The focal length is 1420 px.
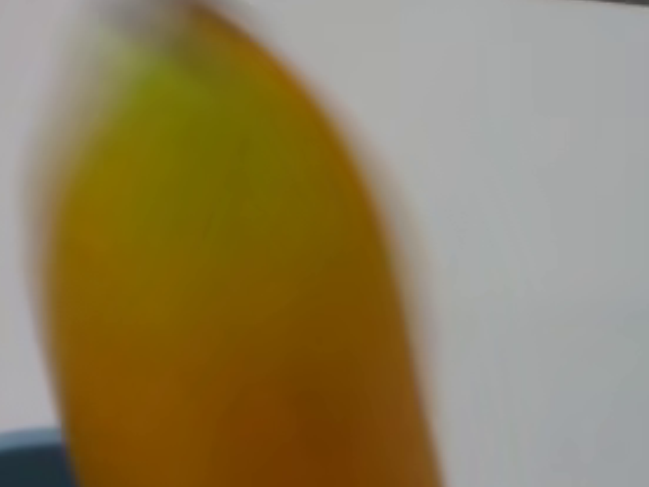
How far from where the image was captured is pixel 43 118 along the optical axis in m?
0.598

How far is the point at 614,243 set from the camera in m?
0.462

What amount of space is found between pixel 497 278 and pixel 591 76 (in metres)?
0.107

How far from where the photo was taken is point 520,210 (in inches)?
19.05

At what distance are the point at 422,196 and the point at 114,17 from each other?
0.206 m

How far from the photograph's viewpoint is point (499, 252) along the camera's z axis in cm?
47.1

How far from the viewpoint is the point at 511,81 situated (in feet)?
1.768

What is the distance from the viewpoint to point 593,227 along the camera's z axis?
470 millimetres

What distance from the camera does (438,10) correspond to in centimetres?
58.5

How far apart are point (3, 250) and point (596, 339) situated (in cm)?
23.1

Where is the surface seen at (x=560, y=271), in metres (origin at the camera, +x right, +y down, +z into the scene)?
(0.075, 0.009, 0.458)

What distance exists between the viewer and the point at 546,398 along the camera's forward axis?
0.421 m

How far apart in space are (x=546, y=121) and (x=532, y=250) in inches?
2.66

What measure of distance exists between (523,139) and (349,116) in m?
0.072

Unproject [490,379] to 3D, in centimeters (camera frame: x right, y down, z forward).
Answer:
(5.0, 4.1, 43.2)

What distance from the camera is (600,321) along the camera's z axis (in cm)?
43.8

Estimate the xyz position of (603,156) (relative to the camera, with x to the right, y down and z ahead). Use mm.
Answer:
(96, -30, 494)
